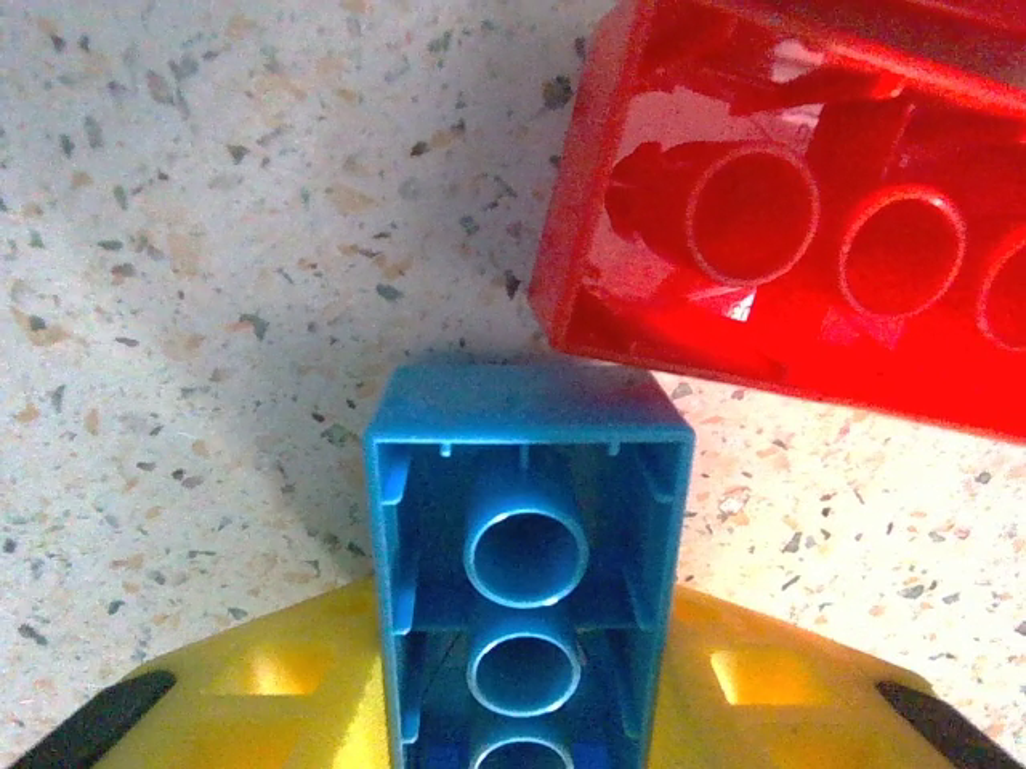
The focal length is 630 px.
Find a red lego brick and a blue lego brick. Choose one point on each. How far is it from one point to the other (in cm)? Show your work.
Red lego brick: at (789, 204), depth ≈ 5.7 cm
Blue lego brick: at (529, 484), depth ≈ 6.9 cm
Offset across the image ≈ 3.6 cm
Depth offset = 6.9 - 5.7 = 1.2 cm
Straight-line distance = √(offset across the image² + depth offset²) = √(3.6² + 1.2²) = 3.8 cm
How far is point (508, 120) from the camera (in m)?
0.072
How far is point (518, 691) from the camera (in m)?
0.076
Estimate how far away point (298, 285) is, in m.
0.077
